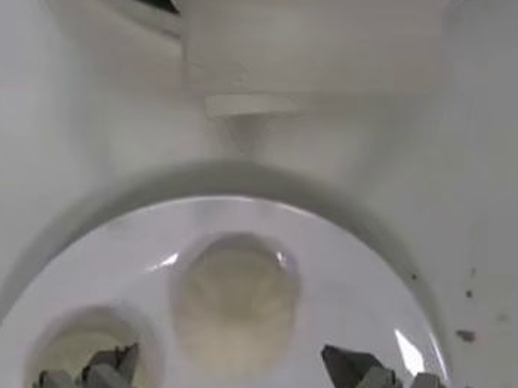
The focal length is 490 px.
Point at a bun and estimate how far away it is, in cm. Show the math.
Location: (237, 299)
Edge pixels: (188, 355), (282, 261)
Span in the image = √((282 - 188)² + (355 - 261)²) = 133 px
Actual span ≈ 8.7 cm
Distance = focal length × actual span / span in the image = 490 × 8.7 / 133 = 32.1 cm
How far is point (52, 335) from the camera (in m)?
0.303
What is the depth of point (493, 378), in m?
0.344
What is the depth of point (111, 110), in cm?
31.7
